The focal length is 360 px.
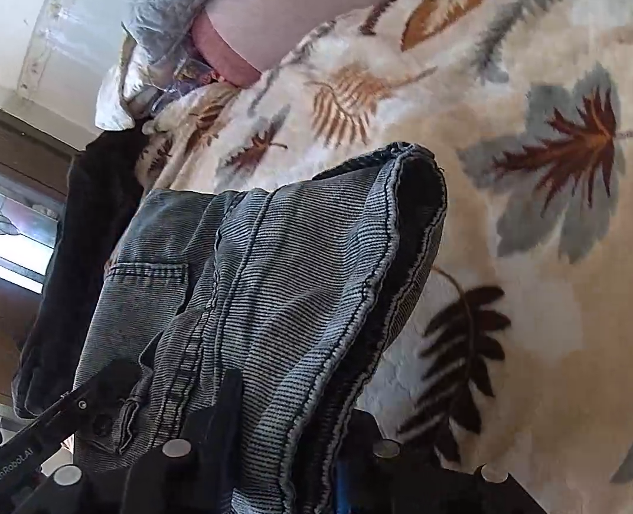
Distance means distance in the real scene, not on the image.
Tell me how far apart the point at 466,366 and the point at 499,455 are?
0.181ft

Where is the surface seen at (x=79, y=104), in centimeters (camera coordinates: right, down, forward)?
(-87.2, -60.7, 107.6)

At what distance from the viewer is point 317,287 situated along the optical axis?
0.123 metres

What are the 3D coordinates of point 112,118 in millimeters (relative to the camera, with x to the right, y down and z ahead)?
(-498, -360, 762)

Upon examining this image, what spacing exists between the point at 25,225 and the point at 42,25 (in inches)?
28.13

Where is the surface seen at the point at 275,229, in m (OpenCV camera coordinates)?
(-0.016, -0.011, 0.143)

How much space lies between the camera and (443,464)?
166 millimetres

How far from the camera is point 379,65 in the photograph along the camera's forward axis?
0.357 metres

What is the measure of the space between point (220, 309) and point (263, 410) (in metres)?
0.059

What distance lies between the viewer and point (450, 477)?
70 mm

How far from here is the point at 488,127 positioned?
0.238 m

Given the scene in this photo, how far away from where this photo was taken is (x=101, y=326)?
0.192 m

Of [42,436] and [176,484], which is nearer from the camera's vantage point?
[176,484]

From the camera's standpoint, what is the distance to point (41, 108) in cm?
104.4

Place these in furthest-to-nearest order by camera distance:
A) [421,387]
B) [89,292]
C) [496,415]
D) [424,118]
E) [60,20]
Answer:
1. [60,20]
2. [89,292]
3. [424,118]
4. [421,387]
5. [496,415]

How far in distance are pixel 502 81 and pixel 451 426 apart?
0.257 m

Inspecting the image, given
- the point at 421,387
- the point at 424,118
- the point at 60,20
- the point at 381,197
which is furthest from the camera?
the point at 60,20

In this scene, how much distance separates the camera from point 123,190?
2.413 feet

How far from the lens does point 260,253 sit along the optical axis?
0.142m

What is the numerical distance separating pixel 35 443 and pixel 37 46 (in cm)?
130.8

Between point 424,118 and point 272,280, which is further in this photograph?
point 424,118

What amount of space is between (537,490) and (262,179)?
0.395 metres
